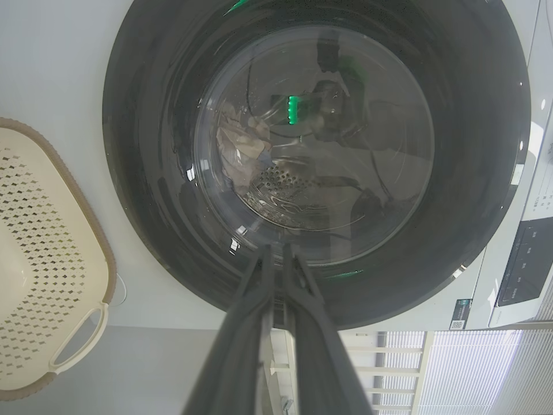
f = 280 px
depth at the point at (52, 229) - 0.425 m
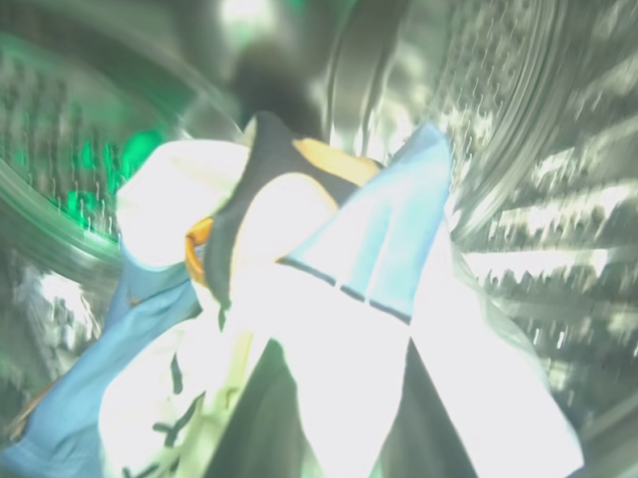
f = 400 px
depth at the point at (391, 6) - 0.282 m
